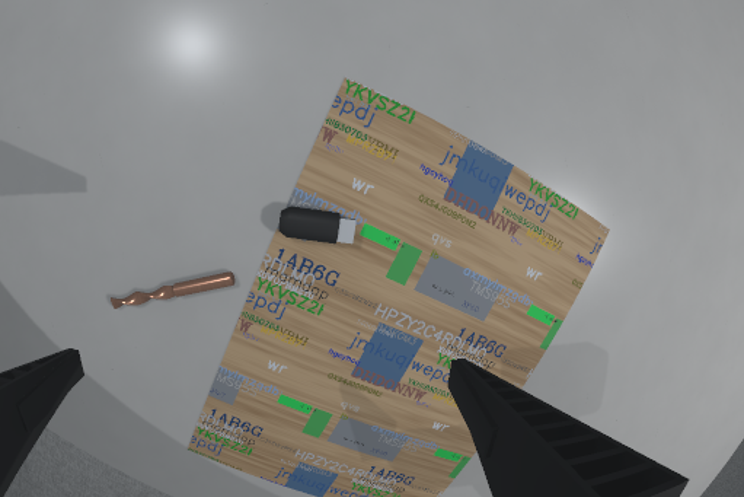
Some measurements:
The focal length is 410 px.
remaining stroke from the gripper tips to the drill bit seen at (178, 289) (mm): 189
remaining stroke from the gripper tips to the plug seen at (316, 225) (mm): 180
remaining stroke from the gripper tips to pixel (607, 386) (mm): 195
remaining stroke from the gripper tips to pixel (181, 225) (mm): 200
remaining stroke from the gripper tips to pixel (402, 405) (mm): 197
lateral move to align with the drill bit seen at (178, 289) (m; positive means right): -0.090
